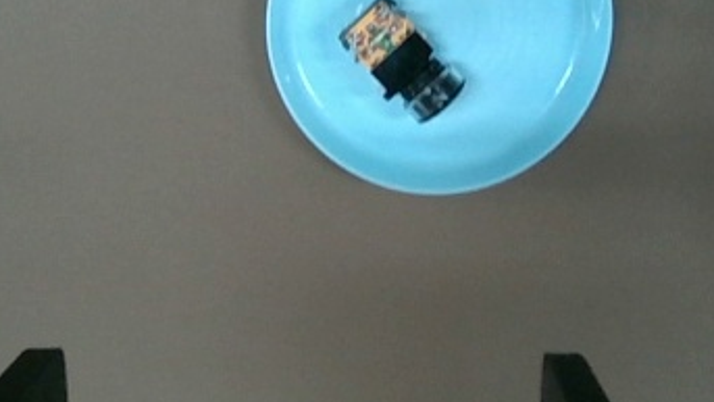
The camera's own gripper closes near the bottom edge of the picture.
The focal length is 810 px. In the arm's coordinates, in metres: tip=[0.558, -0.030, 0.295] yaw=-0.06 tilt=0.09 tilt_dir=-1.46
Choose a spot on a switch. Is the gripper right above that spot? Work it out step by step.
Switch: at (390, 44)
Going straight down, the gripper lands at: (327, 110)
Error right in the picture ≈ 0.034 m
Error up in the picture ≈ 0.039 m
Picture right, in the arm's axes = (cos(yaw), sin(yaw)) = (cos(-0.06), sin(-0.06)) = (0.998, -0.060)
Picture up, in the arm's axes = (-sin(yaw), cos(yaw)) = (0.060, 0.998)
Move = error right · picture right + error up · picture up = 0.034 · (0.998, -0.060) + 0.039 · (0.060, 0.998) = (0.036, 0.037) m
Goal = tip + move = (0.558, -0.030) + (0.036, 0.037) = (0.594, 0.007) m
Distance to move = √(0.036² + 0.037²) = 0.052 m
Lined up (within 0.02 m)? 0.052 ≥ 0.02, so no
